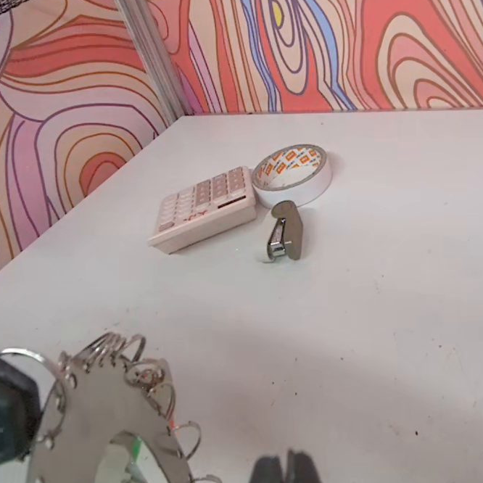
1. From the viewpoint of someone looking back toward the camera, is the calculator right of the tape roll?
Yes
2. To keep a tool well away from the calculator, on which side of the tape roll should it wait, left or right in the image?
Right
